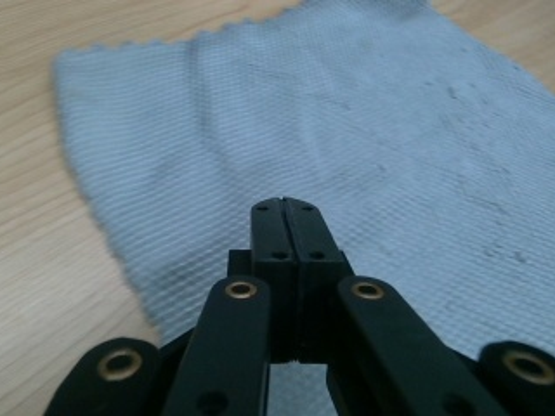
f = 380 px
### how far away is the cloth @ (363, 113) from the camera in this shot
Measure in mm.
185 millimeters

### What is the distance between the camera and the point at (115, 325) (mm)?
115 millimeters

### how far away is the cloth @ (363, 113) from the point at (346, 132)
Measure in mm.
17 millimeters

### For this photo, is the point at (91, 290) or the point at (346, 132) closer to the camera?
the point at (91, 290)

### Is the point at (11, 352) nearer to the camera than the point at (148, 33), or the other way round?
the point at (11, 352)

